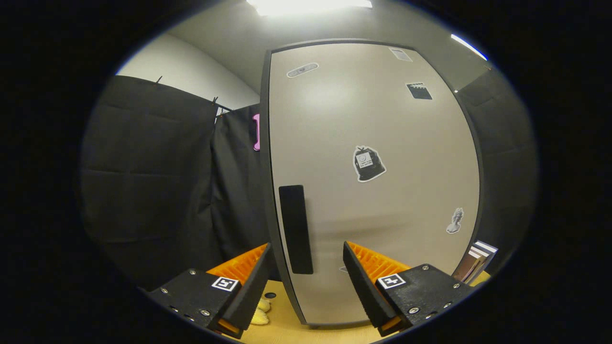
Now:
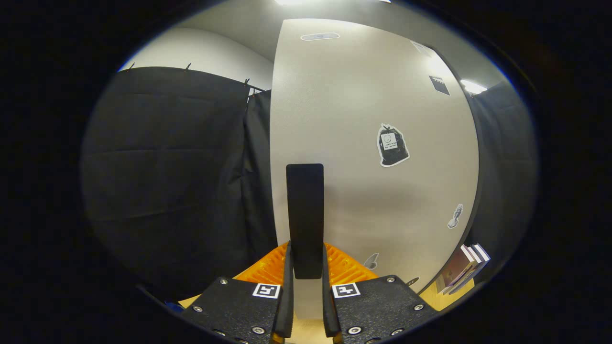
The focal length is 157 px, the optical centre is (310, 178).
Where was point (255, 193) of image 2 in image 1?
[227, 222]
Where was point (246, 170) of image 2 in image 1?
[216, 197]
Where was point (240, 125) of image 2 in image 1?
[207, 148]
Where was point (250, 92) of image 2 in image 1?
[218, 112]
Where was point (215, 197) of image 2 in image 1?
[186, 226]
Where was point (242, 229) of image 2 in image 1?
[218, 260]
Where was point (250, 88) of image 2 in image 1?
[218, 107]
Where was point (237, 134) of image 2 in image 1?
[205, 158]
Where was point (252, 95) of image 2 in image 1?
[220, 115]
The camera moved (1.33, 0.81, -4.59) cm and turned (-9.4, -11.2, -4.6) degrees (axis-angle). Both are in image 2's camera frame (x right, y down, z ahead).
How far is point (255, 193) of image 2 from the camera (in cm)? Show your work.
Match in image 1: (227, 222)
Lens distortion: too large to triangulate
Depth: about 101.9 cm
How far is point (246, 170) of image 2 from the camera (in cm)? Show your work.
Match in image 1: (216, 197)
Lens distortion: too large to triangulate
Depth: about 103.8 cm
